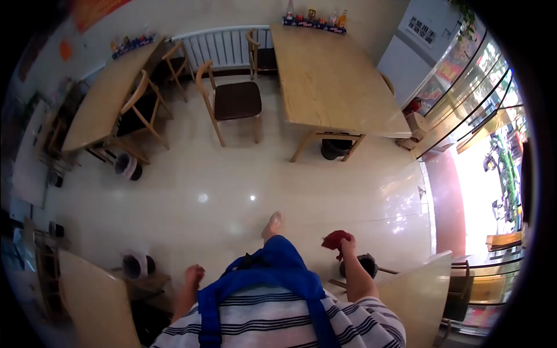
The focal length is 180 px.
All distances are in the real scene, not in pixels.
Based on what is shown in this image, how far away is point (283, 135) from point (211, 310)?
1.423 metres

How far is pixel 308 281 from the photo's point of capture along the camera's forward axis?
0.278m

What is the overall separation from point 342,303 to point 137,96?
1359 millimetres

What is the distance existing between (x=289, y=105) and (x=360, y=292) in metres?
0.789

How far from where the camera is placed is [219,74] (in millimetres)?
1685

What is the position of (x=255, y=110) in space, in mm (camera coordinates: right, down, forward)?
(-49, -480, 1118)

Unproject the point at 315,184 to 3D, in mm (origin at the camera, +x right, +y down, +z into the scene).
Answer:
(473, 14, 1533)

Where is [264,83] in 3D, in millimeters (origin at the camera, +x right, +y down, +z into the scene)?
(21, -1009, 1608)

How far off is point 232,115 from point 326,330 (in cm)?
119.4

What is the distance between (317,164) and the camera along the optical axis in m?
1.468

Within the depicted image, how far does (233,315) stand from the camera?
0.203 m

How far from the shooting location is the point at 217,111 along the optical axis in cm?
113.8

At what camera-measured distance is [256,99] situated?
1.148 meters

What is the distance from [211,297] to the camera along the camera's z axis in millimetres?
222

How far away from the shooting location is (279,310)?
20.8cm

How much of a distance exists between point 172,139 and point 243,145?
2.232 feet

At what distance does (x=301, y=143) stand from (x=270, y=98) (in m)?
0.572

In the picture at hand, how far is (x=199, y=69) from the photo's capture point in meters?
0.894
